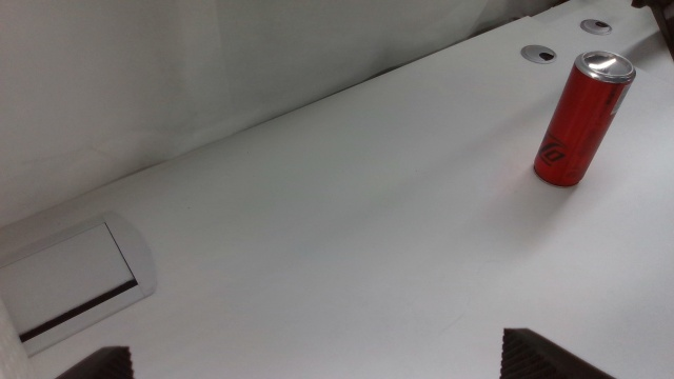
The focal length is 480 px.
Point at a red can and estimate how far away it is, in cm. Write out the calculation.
Pixel: (602, 75)
Edges: (546, 181), (612, 54)
Apparent size = sqrt((612 - 546)**2 + (181 - 54)**2) = 143 px
Physical size ~ 13.5 cm
Distance from the camera = focal length * physical size / apparent size = 480 * 13.5 / 143 = 45.3 cm
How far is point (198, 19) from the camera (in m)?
0.450
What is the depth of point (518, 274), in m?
0.431
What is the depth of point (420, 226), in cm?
46.8
